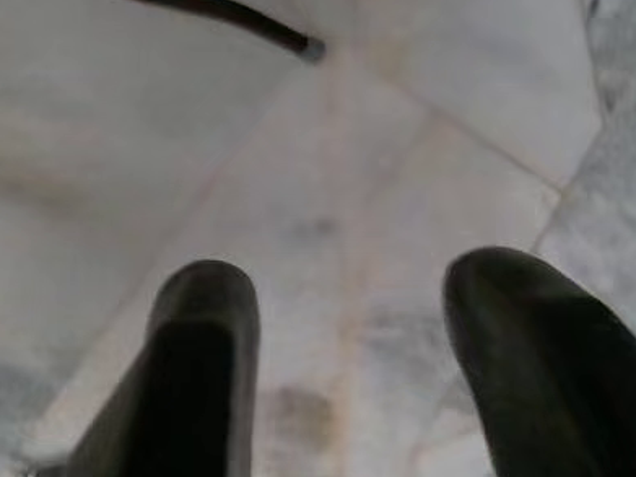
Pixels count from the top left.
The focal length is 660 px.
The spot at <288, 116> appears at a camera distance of 67.6 cm.
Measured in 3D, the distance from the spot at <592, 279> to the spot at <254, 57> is 42.0 cm.
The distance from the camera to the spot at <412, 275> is 67.2 cm.
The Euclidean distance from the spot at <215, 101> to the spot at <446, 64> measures 25.0 cm.
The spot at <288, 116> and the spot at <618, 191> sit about 36.1 cm from each other.
